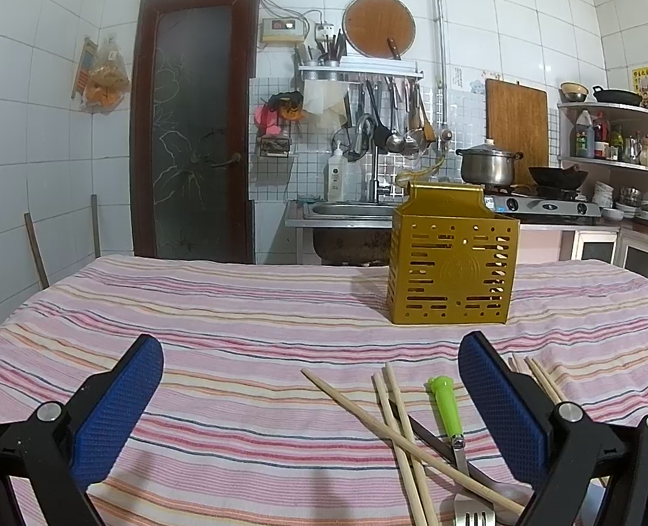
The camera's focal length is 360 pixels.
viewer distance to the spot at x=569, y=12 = 1.50 meters
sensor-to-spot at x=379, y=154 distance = 1.59 meters
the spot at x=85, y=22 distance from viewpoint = 1.20 meters
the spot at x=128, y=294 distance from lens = 0.44 meters
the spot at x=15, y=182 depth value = 0.97 meters
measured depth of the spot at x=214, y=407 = 0.25 meters
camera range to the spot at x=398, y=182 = 1.64 meters
